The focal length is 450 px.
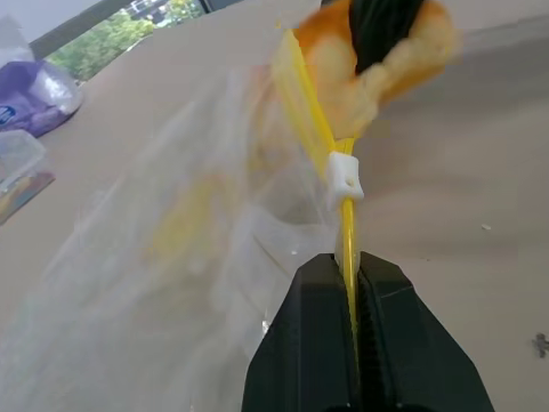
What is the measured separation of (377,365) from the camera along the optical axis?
6.5cm

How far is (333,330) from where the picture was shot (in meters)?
0.067

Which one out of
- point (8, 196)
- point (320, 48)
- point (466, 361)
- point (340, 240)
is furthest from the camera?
point (8, 196)

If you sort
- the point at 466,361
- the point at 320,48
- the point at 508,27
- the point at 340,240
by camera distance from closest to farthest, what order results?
the point at 466,361
the point at 340,240
the point at 320,48
the point at 508,27

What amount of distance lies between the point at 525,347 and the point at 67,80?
0.544 m

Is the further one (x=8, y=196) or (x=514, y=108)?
(x=8, y=196)

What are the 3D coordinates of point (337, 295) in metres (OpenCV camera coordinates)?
(0.010, 0.015, 0.074)

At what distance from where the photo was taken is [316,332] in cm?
6.7

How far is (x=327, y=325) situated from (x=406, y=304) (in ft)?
0.045

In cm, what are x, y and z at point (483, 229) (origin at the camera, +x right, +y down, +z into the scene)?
(7.3, 0.8, 15.4)

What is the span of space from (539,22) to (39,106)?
469 mm

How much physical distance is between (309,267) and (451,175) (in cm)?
11.5

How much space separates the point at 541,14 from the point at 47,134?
0.505 m

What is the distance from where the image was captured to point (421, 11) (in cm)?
16.2

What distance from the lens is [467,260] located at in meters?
0.147

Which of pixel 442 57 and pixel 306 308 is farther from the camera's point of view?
pixel 442 57

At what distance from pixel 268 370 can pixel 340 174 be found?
47 mm

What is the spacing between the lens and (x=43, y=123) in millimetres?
502

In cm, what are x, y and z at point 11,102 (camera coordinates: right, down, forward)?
(-27.4, -10.8, 49.0)

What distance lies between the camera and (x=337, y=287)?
76mm

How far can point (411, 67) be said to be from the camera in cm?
17.0

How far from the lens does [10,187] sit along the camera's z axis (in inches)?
14.97

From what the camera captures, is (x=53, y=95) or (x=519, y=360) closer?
(x=519, y=360)
